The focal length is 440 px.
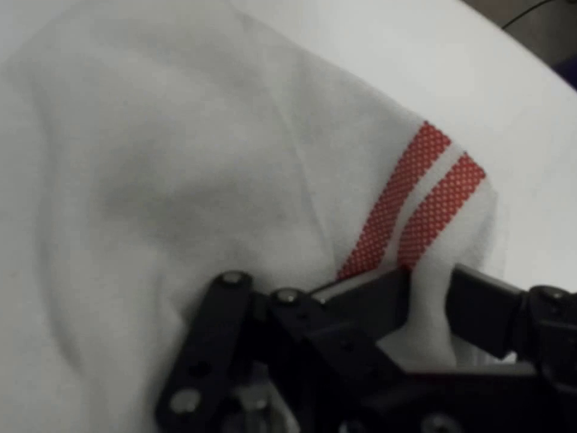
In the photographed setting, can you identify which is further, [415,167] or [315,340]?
[415,167]

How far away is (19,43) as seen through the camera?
142 mm

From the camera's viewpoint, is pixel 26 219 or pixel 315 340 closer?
pixel 315 340

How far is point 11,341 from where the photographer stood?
0.125 m

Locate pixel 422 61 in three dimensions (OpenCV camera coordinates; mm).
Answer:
(51, -59, 166)

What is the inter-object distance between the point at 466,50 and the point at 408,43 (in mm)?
25

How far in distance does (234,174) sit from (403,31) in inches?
3.46

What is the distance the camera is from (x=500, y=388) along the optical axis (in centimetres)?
8.3

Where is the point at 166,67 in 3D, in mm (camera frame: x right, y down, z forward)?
(-36, -45, 136)

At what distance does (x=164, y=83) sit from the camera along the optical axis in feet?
0.443

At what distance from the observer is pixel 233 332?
0.337ft

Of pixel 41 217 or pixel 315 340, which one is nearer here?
pixel 315 340

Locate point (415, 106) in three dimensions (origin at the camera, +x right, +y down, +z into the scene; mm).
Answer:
(48, -42, 164)

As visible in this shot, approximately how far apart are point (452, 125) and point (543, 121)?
1.63 inches

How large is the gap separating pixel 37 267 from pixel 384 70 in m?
0.130

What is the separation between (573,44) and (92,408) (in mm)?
1343

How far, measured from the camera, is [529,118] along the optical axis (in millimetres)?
172

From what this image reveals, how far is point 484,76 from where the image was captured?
0.170 meters

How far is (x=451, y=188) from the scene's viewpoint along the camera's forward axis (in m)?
0.137

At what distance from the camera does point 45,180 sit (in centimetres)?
13.0

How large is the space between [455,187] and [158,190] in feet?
0.301
